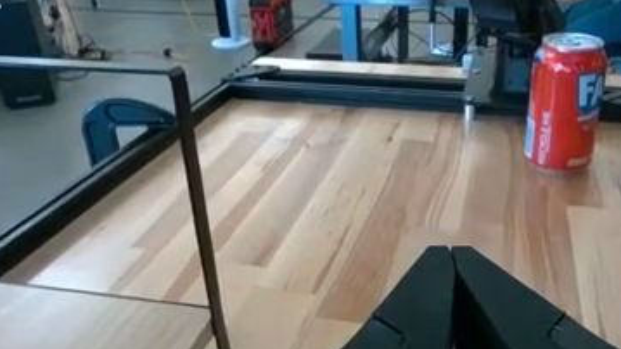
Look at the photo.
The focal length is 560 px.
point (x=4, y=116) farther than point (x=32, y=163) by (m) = 0.55
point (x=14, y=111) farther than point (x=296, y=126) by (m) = 2.72
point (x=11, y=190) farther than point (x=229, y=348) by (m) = 2.17
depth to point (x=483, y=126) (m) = 0.62
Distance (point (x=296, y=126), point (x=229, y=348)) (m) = 0.35
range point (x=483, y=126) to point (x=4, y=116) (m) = 3.26
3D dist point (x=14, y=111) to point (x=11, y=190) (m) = 1.03
